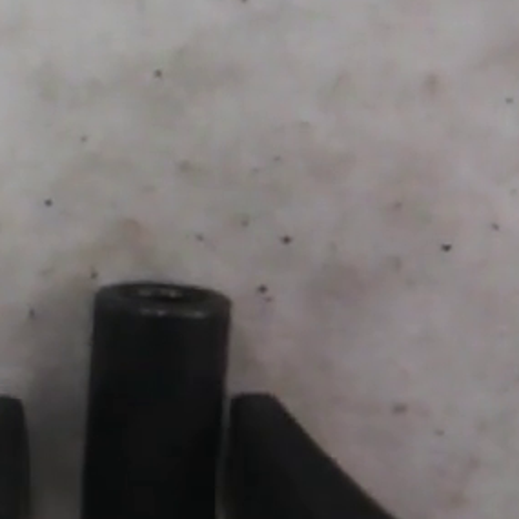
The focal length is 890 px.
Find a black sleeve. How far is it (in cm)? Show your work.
Position in the image: (157, 425)
Opposite edges: (87, 425), (221, 434)
Size in pixels = √((221 − 87)² + (434 − 425)²) = 134 px
Real size ≈ 1.7 cm
Distance from the camera = focal length × real size / size in pixels = 890 × 1.7 / 134 = 11.3 cm
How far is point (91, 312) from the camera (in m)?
0.121
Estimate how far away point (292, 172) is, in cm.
12.2
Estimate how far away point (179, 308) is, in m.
0.110
